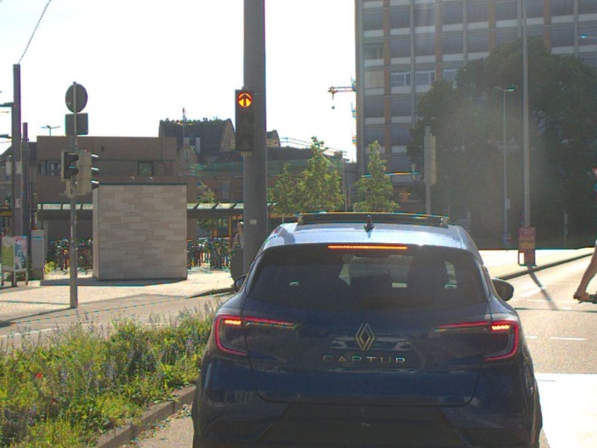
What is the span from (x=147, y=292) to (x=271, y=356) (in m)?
21.5

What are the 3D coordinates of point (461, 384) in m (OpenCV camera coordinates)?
(0.76, 0.72, 4.89)

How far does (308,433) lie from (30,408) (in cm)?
361

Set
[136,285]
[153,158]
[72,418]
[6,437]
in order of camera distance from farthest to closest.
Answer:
[153,158]
[136,285]
[72,418]
[6,437]

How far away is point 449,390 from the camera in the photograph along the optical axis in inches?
192

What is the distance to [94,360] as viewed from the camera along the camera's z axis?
29.5 ft

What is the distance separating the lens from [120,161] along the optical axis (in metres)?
69.6

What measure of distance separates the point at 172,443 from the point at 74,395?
142 centimetres

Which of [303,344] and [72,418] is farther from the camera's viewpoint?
[72,418]

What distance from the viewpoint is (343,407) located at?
508cm

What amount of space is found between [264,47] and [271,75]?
19.2 inches

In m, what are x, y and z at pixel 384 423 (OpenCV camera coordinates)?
(0.41, 0.90, 4.97)

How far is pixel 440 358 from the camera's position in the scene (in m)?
4.93

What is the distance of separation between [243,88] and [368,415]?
9533 mm

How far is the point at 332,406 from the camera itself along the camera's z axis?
4.95m

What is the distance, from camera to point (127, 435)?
24.2 feet

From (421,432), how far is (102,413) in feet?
10.7

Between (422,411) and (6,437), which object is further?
(6,437)

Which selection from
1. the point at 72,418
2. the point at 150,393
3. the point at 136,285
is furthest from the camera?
the point at 136,285

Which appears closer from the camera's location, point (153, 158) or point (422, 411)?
point (422, 411)

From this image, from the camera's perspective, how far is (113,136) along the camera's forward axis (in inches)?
2742

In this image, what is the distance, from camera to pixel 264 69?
14427 mm

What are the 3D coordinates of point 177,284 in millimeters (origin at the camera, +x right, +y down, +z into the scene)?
(-3319, 1594, 28735)
